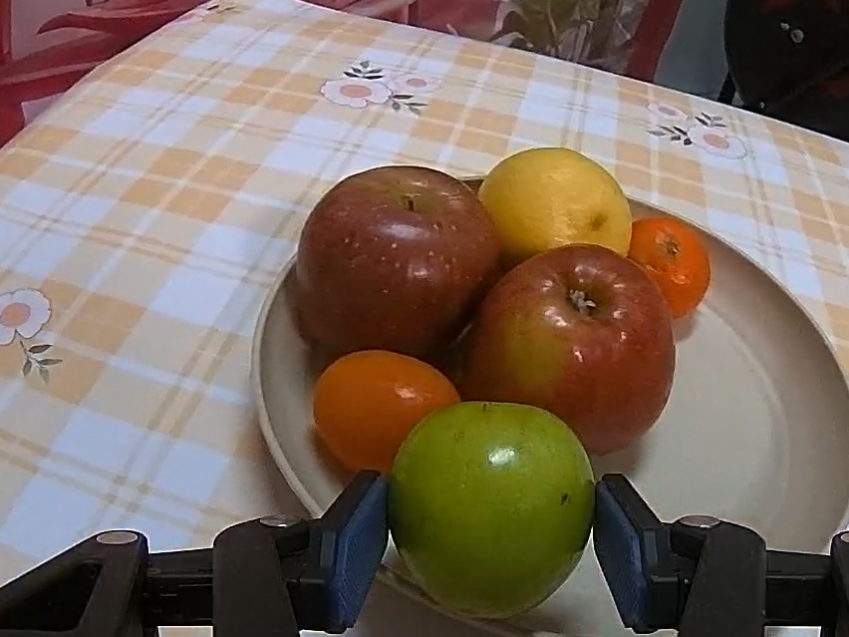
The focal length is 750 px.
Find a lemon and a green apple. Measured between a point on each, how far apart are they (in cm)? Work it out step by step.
Lemon: at (549, 196), depth ≈ 24.3 cm
Green apple: at (493, 484), depth ≈ 13.8 cm
Gap in the image plane ≈ 7.3 cm
Depth gap = 24.3 - 13.8 = 10.5 cm
Distance = √(gap in the image plane² + depth gap²) = √(7.3² + 10.5²) = 12.8 cm
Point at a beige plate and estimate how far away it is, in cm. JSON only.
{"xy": [753, 440], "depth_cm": 24.5}
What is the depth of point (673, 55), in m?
1.580
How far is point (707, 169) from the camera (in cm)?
40.0
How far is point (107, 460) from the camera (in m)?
0.204
